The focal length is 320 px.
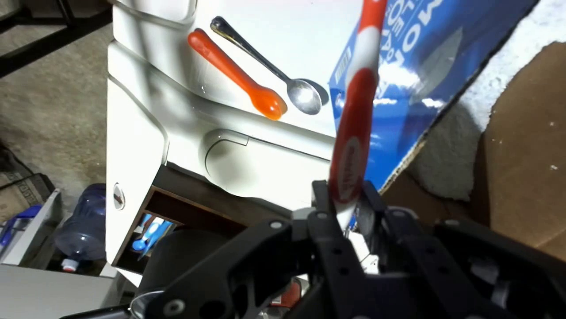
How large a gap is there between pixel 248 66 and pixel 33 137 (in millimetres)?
1717

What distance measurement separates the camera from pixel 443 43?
0.20 m

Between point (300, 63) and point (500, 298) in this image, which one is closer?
point (500, 298)

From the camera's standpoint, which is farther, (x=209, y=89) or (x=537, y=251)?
(x=209, y=89)

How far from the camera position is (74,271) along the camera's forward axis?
1.71 m

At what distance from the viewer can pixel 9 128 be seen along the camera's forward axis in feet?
5.26

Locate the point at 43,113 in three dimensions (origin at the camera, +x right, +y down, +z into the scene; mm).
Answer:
(-1151, -229, 1539)

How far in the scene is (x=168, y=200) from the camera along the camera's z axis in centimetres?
55.7

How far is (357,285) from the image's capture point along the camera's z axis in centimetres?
8.3

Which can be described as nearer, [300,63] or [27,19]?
[300,63]

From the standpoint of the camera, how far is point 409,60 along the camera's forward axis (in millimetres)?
227

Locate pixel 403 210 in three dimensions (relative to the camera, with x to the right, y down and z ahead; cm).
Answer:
(4.8, 2.0, 13.2)

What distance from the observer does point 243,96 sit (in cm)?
46.2

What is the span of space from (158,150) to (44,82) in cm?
125.0

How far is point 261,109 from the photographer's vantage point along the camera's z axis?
1.535ft

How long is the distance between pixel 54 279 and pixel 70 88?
91.0 centimetres

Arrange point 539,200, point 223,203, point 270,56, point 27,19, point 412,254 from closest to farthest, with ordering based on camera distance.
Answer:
point 412,254 → point 539,200 → point 270,56 → point 223,203 → point 27,19

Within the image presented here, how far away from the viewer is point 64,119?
5.130ft

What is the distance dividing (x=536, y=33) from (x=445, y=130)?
117 millimetres

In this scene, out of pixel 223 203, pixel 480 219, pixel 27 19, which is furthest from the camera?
pixel 27 19

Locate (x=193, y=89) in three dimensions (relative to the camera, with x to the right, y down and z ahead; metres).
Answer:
(-0.132, -0.103, 0.465)

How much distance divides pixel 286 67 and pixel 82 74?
132.7cm

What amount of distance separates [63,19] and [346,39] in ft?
3.76
